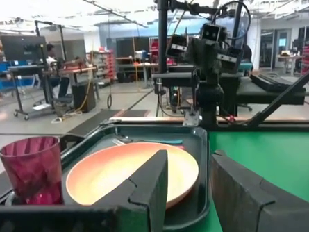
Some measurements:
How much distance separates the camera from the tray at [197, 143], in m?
about 0.67 m
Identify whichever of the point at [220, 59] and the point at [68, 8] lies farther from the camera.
the point at [68, 8]
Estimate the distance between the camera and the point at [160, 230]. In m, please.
about 0.08 m
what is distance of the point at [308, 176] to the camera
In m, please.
about 0.47 m
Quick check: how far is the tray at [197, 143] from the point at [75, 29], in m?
about 6.06 m
